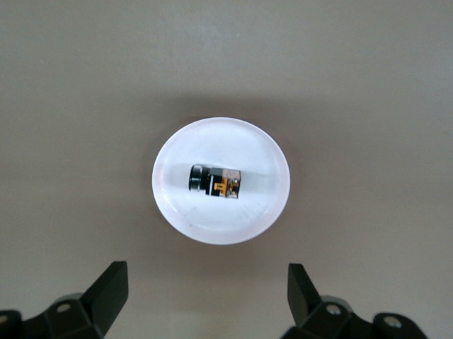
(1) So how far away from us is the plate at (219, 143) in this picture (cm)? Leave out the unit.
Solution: 36.6
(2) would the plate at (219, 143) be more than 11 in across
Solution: nope
